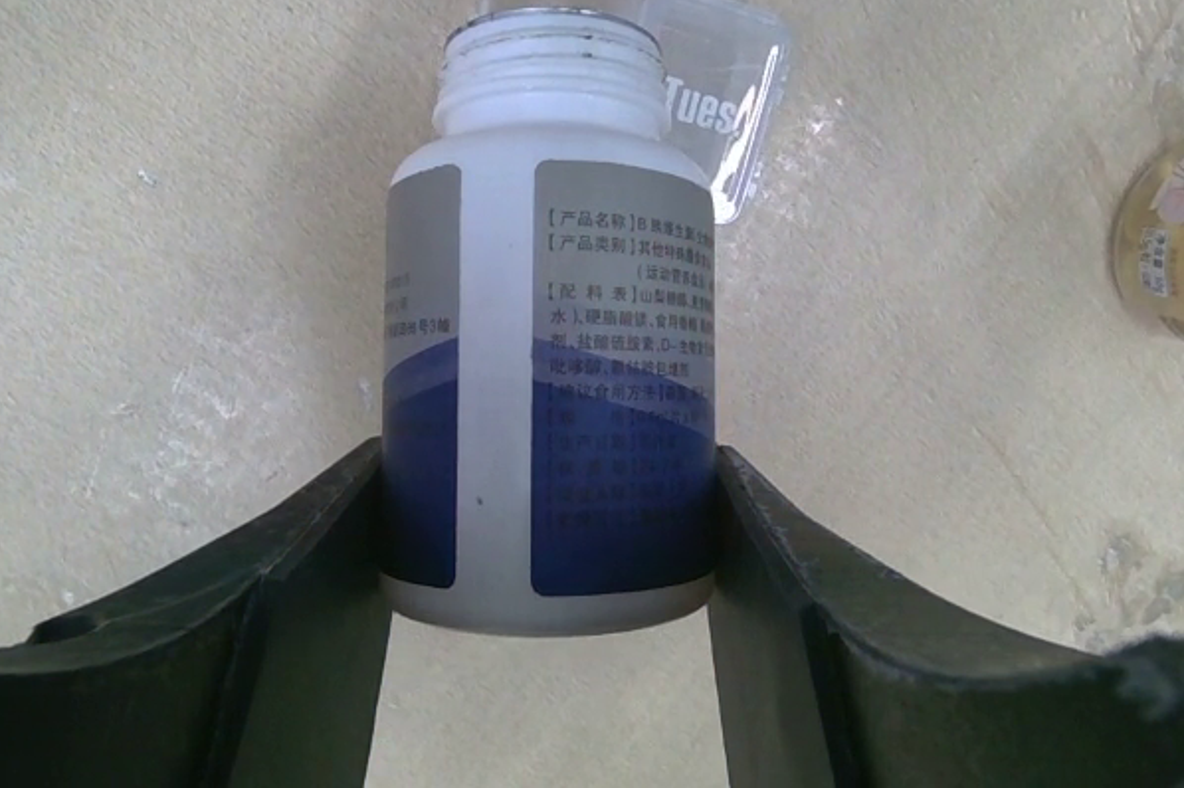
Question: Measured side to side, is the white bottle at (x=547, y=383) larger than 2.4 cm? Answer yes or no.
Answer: yes

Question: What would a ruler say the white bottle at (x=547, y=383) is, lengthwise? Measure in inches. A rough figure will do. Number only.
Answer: 3

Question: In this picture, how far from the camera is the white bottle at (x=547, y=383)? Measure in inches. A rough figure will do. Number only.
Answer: 4

